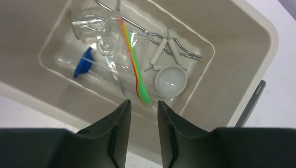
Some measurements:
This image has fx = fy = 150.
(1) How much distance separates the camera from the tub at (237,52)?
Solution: 0.228 meters
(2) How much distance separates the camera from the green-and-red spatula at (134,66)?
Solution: 0.291 meters
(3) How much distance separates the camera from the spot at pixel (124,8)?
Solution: 0.282 meters
